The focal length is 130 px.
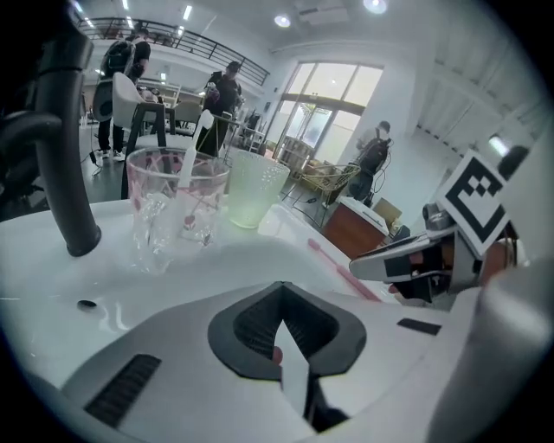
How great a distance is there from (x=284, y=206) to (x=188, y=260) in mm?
233

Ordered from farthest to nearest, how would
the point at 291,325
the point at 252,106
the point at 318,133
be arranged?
1. the point at 252,106
2. the point at 318,133
3. the point at 291,325

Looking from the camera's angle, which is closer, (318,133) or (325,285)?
(325,285)

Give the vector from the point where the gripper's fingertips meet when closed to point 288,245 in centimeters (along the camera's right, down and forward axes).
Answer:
(0.6, -1.5, 8.9)

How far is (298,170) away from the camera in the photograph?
2.965m

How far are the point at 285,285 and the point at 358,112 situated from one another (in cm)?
460.8

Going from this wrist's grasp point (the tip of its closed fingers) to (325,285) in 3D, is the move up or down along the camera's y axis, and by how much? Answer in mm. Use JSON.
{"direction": "down", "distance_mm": 35}

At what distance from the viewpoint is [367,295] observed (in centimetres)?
16.2

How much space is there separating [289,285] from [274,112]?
5.769 meters

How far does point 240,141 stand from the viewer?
14.313 ft

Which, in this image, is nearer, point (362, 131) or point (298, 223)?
point (298, 223)

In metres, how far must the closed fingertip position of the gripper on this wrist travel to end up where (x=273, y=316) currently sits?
0.033

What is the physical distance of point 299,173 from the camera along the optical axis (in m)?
3.038

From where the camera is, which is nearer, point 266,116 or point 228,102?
point 228,102

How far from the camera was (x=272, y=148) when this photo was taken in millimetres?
4404

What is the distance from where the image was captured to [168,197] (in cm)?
7.2

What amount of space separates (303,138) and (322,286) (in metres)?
4.683

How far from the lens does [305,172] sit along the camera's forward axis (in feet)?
10.202

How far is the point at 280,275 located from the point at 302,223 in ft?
0.480

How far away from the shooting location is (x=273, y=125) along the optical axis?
432.5 centimetres

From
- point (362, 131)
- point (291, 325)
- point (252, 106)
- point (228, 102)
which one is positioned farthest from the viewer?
point (252, 106)

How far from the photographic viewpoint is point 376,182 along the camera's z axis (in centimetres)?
260.9

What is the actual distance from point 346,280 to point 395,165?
11.583ft

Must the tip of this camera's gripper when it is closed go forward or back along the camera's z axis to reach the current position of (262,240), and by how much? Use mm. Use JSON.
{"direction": "forward", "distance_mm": 75}

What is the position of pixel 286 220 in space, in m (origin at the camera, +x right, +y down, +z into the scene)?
(0.013, -0.001, 0.259)

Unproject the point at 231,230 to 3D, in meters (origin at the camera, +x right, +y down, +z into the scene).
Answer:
(-0.066, 0.014, 0.173)

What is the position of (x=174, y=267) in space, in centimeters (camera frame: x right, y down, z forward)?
(-10.0, 4.5, 10.1)
